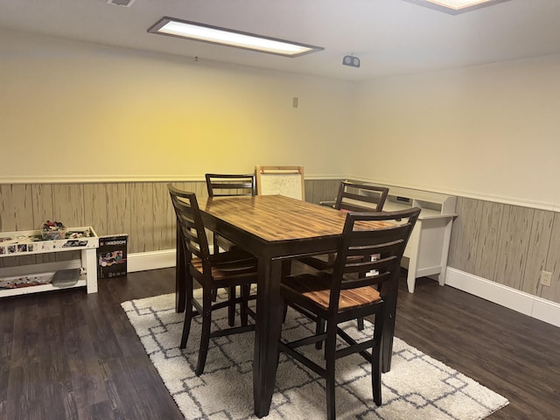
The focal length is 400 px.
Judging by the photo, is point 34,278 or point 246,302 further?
point 34,278

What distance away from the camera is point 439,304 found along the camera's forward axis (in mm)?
3373

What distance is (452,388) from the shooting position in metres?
2.16

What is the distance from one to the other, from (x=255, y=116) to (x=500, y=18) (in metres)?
2.57

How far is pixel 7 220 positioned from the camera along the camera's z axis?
129 inches

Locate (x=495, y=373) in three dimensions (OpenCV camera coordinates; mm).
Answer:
(1289, 975, 2361)

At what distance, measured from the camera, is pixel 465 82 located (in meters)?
3.67

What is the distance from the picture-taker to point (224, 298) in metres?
3.25

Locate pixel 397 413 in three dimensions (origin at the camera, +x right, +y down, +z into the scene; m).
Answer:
(0.58, 1.00, 1.93)

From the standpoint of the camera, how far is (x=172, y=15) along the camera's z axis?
8.07 ft

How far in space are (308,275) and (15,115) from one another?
9.02ft

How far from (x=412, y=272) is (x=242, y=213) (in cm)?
192

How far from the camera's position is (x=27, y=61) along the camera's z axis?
3188mm

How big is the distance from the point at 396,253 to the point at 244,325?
1.29 metres

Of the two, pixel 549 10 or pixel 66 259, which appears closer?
pixel 549 10

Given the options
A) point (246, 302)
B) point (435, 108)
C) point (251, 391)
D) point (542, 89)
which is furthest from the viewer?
point (435, 108)

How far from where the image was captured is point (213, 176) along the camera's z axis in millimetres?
3457

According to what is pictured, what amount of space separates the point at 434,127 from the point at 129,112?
9.74 ft

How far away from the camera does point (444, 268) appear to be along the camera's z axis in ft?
12.6

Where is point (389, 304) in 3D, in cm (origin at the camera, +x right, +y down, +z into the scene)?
(58, 49, 207)

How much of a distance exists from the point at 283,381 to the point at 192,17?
2234 mm

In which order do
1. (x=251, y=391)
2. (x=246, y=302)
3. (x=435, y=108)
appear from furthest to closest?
(x=435, y=108)
(x=246, y=302)
(x=251, y=391)

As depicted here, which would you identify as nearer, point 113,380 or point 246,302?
point 113,380
